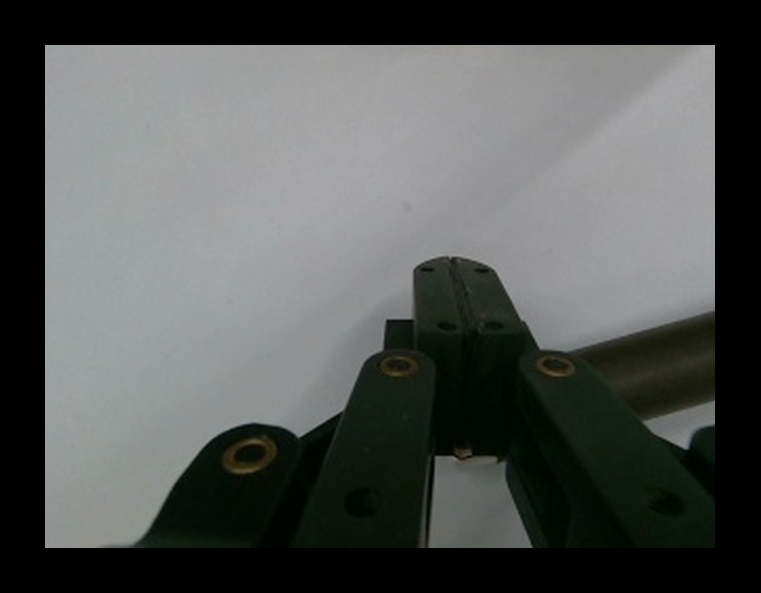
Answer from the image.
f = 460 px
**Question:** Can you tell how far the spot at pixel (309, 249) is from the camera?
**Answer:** about 5.4 inches

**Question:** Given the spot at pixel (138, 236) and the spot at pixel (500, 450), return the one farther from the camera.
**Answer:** the spot at pixel (138, 236)

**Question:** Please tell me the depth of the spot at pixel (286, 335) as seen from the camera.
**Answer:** about 5.0 inches

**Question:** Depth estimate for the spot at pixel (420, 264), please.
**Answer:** about 4.9 inches

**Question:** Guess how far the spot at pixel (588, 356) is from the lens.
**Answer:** about 3.6 inches

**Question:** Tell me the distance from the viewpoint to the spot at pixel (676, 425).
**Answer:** about 3.5 inches

